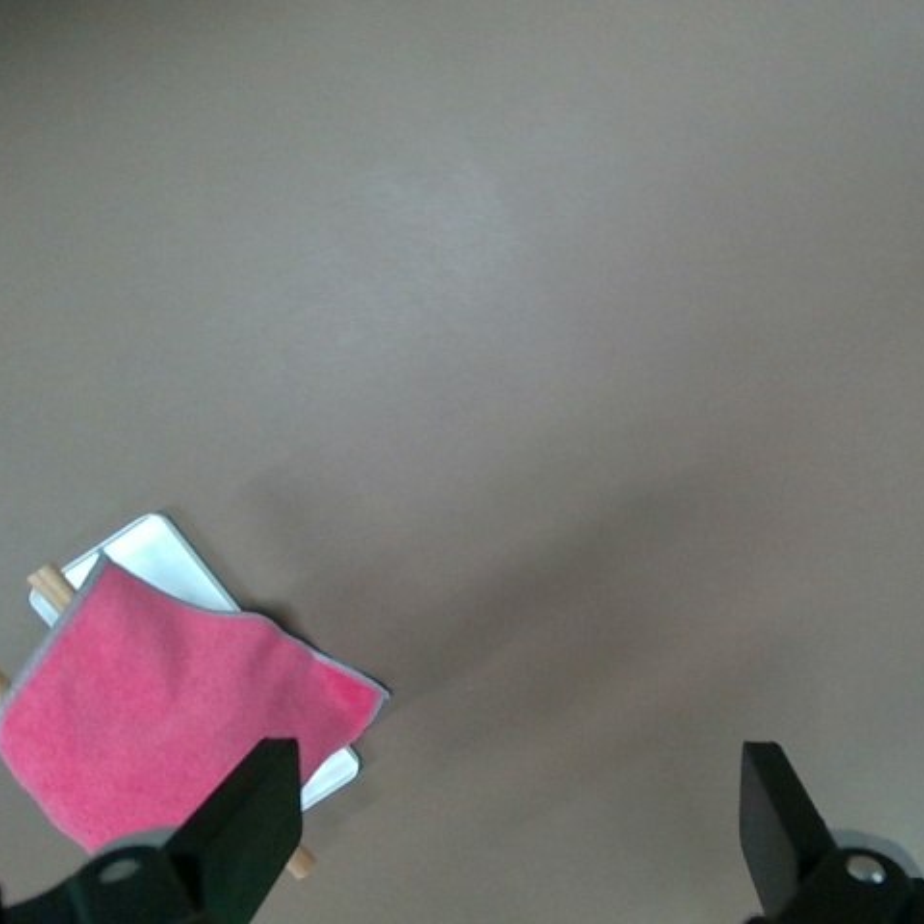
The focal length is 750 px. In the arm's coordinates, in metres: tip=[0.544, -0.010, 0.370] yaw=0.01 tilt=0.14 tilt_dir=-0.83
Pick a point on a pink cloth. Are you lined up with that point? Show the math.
Pink cloth: pixel (149, 692)
Where the gripper would land: (507, 457)
Offset right in the picture ≈ -0.210 m
Offset up in the picture ≈ -0.109 m
Picture right, in the arm's axes = (cos(yaw), sin(yaw)) = (cos(0.01), sin(0.01)) = (1.000, 0.010)
Picture up, in the arm's axes = (-sin(yaw), cos(yaw)) = (-0.010, 1.000)
Move = offset right × picture right + offset up × picture up = -0.210 × (1.000, 0.010) + (-0.109) × (-0.010, 1.000) = (-0.209, -0.111) m
New position = tip + move = (0.544, -0.010) + (-0.209, -0.111) = (0.335, -0.121) m
Length of the move = √((-0.209)² + (-0.111)²) = 0.237 m
Lined up (within 0.02 m)? 0.237 ≥ 0.02, so no
